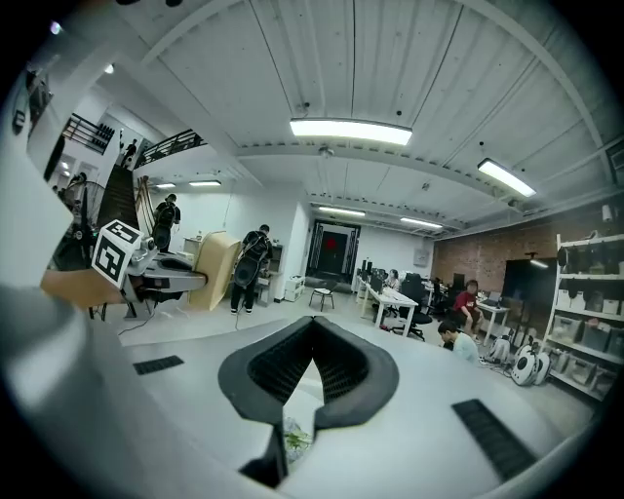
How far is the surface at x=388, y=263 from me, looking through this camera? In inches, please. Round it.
Approximately 190 in.
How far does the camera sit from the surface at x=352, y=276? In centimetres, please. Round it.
Approximately 496 cm.
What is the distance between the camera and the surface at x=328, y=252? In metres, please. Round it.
Looks like 5.17 m.
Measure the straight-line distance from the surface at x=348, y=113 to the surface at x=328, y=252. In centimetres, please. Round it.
Around 420 cm, point to point.
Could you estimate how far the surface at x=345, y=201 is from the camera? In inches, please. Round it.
About 163 in from the camera.
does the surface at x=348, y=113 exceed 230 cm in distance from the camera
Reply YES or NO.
NO.
